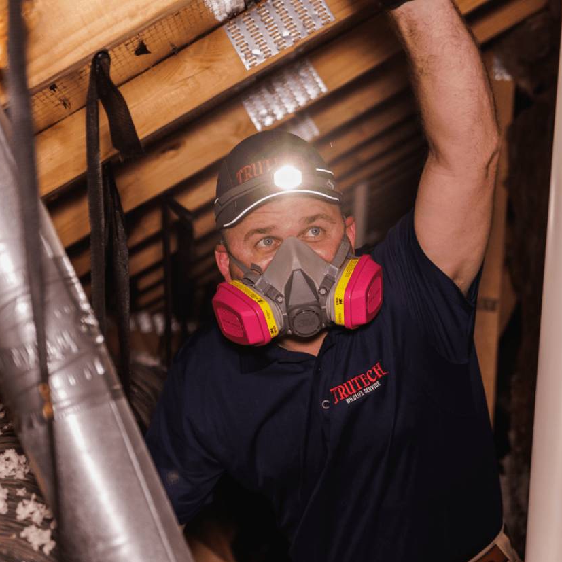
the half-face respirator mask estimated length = 20.1 cm
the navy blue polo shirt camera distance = 97.4 cm
